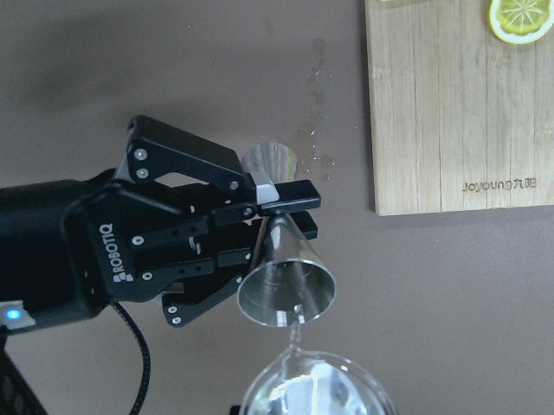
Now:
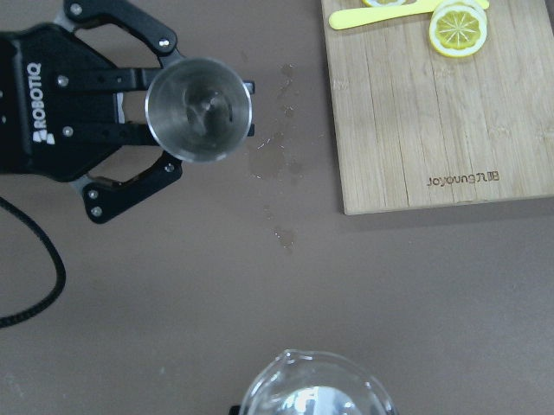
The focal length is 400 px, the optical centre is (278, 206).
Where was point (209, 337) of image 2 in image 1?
[246, 319]
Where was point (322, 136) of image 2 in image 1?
[356, 127]
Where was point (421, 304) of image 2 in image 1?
[440, 296]
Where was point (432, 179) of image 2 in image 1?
[468, 184]
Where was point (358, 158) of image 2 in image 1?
[394, 159]
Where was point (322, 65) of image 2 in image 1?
[359, 40]
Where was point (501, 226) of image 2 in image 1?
[527, 227]
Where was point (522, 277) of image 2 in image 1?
[537, 274]
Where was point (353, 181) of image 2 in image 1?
[387, 184]
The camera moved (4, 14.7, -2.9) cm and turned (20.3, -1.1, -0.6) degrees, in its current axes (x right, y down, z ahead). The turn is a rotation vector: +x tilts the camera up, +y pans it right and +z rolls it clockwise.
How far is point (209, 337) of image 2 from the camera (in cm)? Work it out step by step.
In image 1: (246, 319)
Lens distortion: small
With the camera's turn undone = (246, 319) rotated by (-20.3, 1.1, 0.6) degrees = (246, 497)
Parallax in y = 497 − 337 = 160 px
Pixels from centre = 497 − 206 = 291 px
Depth = (focal length × move down − pixels from centre × move ahead) ÷ parallax = (400 × 14.7 − 291 × (-2.9)) ÷ 160 = (5880 − (-843.9)) ÷ 160 = 6723.9 ÷ 160 = 42.0 cm
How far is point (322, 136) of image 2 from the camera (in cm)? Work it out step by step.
In image 1: (356, 127)
Lens distortion: small
With the camera's turn undone = (356, 127) rotated by (-20.3, 1.1, 0.6) degrees = (364, 271)
Parallax in y = 271 − 136 = 135 px
Pixels from centre = 271 − 206 = 65 px
Depth = (focal length × move down − pixels from centre × move ahead) ÷ parallax = (400 × 14.7 − 65 × (-2.9)) ÷ 135 = (5880 − (-188.5)) ÷ 135 = 6068.5 ÷ 135 = 45.0 cm
